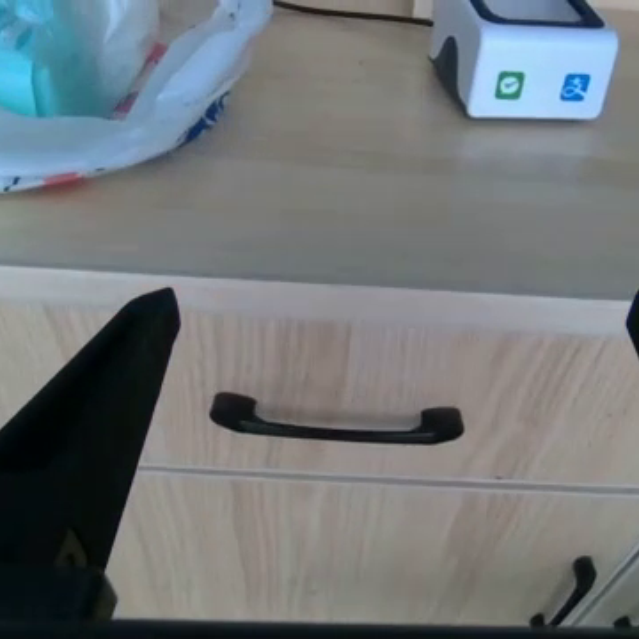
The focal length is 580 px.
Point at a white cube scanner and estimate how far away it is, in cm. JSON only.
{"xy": [526, 52], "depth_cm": 35.2}
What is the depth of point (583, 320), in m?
0.260
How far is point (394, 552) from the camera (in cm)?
41.0
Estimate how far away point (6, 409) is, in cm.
31.2
